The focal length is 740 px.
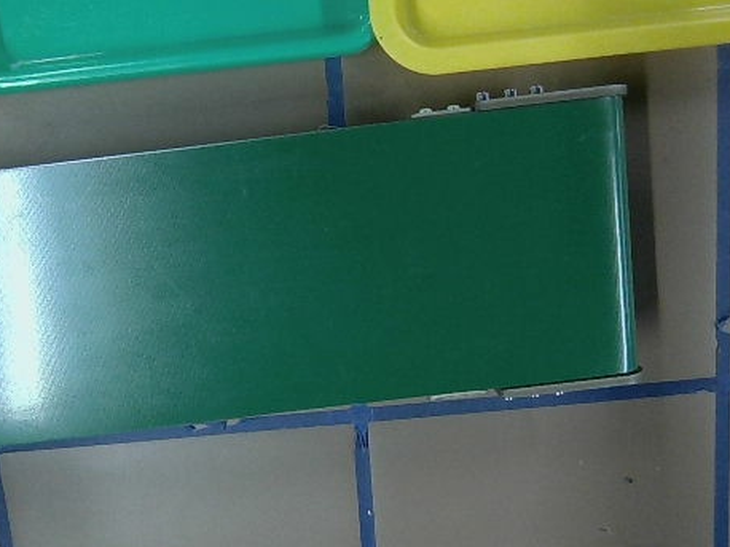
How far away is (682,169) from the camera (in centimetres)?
46.8

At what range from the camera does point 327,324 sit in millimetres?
400

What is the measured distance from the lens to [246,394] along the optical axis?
40.2cm

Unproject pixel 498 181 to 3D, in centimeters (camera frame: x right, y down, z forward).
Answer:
(7.0, -4.8, 39.4)

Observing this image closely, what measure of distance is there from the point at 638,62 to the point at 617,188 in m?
0.107

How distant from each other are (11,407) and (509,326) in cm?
27.6

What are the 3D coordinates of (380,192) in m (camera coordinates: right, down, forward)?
(0.008, -0.043, 0.393)

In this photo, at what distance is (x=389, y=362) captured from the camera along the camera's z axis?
1.323 ft

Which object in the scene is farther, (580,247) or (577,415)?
(577,415)

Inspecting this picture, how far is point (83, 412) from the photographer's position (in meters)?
0.400

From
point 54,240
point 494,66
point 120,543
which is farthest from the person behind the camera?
point 120,543

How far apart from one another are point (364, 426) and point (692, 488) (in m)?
0.224

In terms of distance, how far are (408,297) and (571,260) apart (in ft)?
0.291

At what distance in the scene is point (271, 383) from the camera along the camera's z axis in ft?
1.319

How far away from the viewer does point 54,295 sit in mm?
393

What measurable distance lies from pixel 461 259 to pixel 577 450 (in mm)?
178

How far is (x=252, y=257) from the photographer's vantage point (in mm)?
394

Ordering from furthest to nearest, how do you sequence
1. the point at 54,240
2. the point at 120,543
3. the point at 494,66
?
the point at 120,543
the point at 494,66
the point at 54,240

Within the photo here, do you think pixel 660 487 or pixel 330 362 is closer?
pixel 330 362

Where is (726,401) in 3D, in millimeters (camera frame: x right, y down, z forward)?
(236, 84, 490)

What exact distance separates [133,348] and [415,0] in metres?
0.258

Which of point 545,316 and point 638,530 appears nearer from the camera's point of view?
point 545,316

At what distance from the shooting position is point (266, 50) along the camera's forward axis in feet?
1.389
